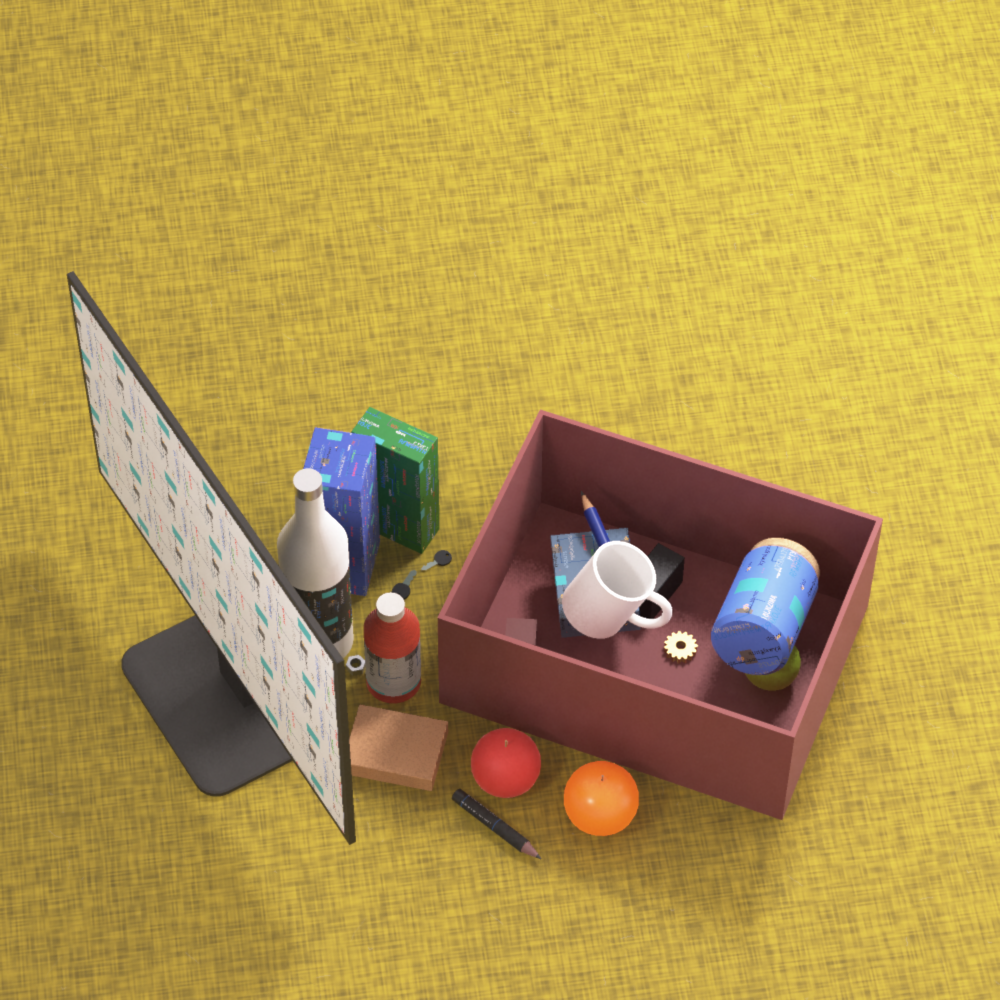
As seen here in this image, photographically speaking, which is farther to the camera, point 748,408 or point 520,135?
point 520,135

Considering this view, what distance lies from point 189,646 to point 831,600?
72.4cm

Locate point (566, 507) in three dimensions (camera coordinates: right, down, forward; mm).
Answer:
(76, 9, 3716)

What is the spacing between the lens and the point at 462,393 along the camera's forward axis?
3.824 meters

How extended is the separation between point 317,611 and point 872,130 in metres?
1.051

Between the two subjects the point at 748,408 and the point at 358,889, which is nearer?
the point at 358,889

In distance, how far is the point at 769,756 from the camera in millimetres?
3395

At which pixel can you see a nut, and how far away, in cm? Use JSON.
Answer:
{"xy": [355, 660], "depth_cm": 359.7}

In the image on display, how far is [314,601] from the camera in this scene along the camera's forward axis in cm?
349.3

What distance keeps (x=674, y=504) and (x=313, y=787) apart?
1.801 ft

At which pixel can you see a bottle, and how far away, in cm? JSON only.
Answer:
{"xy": [318, 560], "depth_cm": 344.1}

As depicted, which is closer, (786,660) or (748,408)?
(786,660)

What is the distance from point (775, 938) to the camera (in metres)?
3.403

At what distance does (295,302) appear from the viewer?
390.4cm

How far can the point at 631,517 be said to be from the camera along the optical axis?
12.079 ft

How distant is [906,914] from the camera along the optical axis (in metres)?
3.420

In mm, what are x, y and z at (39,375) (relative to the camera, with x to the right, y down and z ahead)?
(-547, -148, 3837)

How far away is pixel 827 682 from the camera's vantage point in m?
3.489

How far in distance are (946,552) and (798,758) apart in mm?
378
